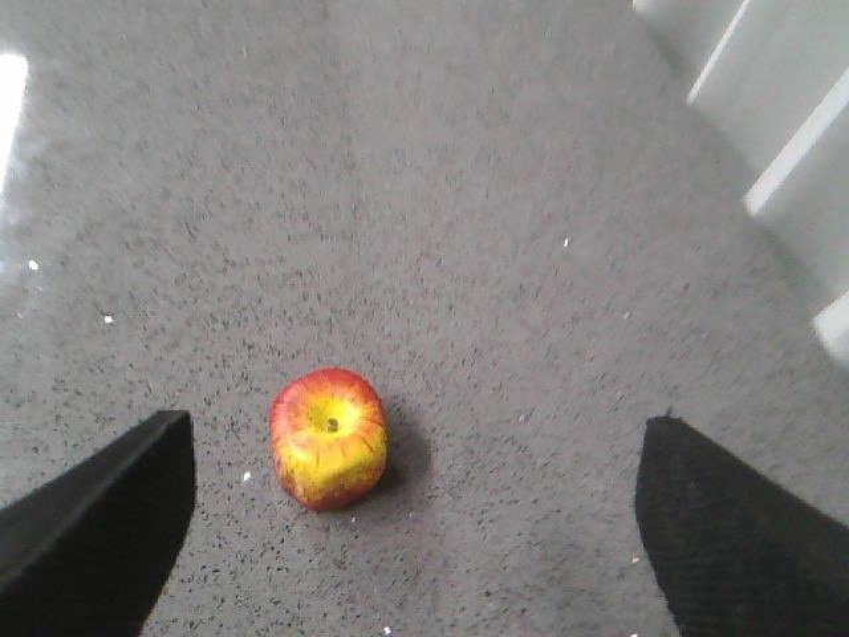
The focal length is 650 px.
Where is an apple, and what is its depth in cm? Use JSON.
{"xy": [325, 418], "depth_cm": 35.0}
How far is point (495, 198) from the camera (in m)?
0.548
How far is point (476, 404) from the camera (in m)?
0.440
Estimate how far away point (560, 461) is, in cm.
42.8
